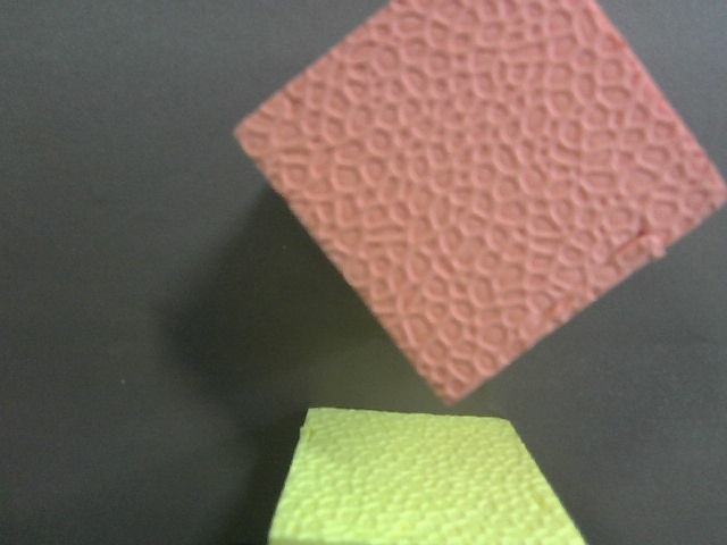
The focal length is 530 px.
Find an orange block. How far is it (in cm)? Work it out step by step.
Position in the image: (487, 192)
Edge pixels: (342, 273), (628, 48)
Span in the image = sqrt((628 - 342)^2 + (273 - 48)^2) = 364 px
True span ≈ 5.9 cm
Distance = focal length * true span / span in the image = 530 * 5.9 / 364 = 8.6 cm
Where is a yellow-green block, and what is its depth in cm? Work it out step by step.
Position in the image: (420, 484)
Edge pixels: (287, 476), (544, 476)
Span in the image = 544 - 287 = 257 px
True span ≈ 6.0 cm
Distance = focal length * true span / span in the image = 530 * 6.0 / 257 = 12.4 cm
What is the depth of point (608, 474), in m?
0.16
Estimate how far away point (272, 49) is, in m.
0.14
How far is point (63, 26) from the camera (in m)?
0.14
